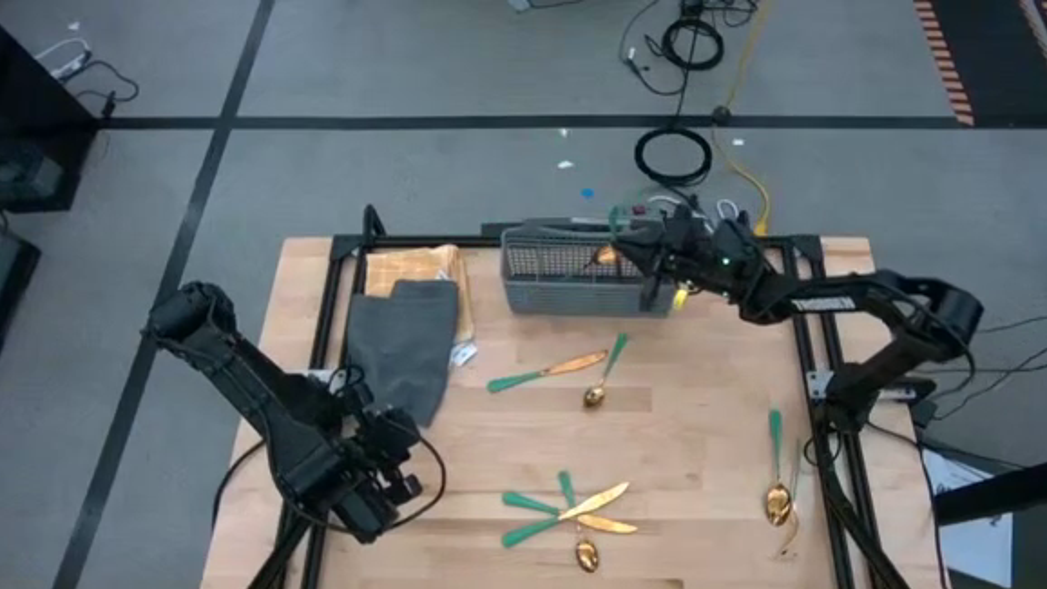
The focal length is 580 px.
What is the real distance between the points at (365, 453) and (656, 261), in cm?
51.3
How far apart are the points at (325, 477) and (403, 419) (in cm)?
14.2
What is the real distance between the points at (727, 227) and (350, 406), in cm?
59.4
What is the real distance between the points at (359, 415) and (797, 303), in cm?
64.1
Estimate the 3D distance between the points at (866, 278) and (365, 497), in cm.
68.7
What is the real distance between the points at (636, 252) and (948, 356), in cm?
44.2
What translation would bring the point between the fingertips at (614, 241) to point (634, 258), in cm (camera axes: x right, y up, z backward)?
3.2, -2.8, 0.9
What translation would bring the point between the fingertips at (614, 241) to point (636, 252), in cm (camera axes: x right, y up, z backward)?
3.2, -2.1, 2.8
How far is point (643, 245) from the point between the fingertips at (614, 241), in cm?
4.9
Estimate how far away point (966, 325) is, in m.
0.664
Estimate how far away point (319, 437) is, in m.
0.659
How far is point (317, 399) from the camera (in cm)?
90.9
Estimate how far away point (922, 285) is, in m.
0.714
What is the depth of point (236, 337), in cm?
75.8
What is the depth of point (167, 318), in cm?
68.2
